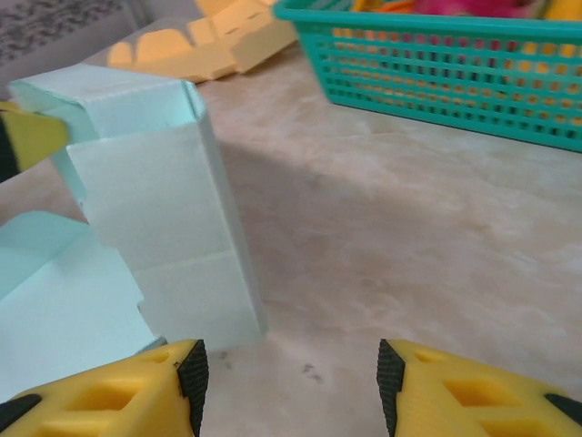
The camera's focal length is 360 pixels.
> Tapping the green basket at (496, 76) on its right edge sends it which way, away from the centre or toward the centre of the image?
toward the centre
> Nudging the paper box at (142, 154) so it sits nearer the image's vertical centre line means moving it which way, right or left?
right
